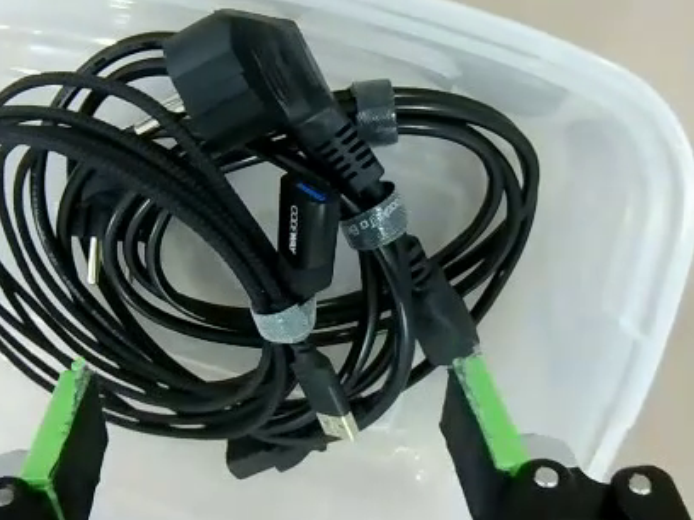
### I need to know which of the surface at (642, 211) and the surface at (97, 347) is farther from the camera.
surface at (97, 347)

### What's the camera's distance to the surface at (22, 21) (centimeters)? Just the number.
24.8

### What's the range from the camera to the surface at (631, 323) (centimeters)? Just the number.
15.7

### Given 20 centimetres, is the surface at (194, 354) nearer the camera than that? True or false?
False

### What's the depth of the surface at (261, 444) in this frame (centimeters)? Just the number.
25.2

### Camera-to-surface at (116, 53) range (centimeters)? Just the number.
20.1

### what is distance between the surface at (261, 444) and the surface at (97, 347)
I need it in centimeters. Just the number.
8.1

